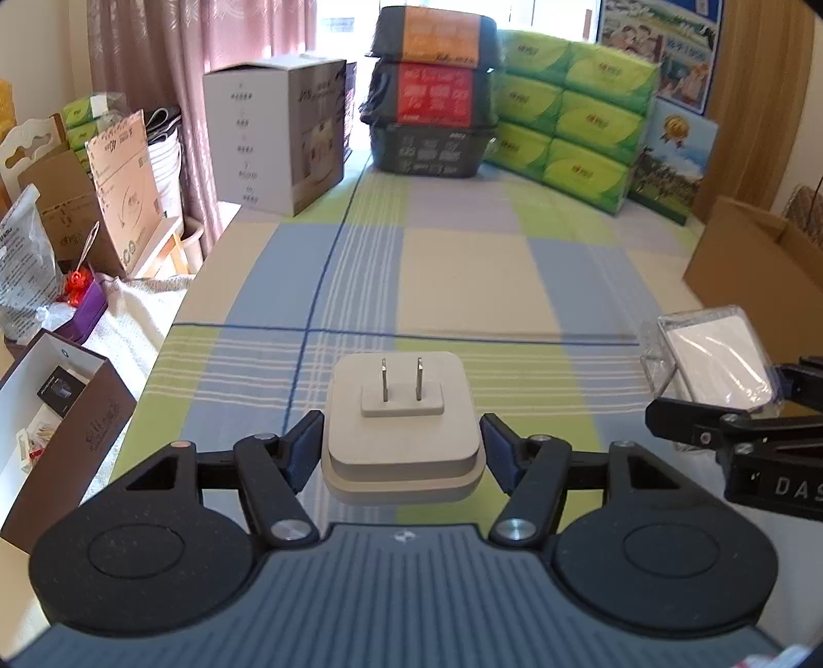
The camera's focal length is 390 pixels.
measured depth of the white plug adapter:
125mm.
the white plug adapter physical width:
53mm.
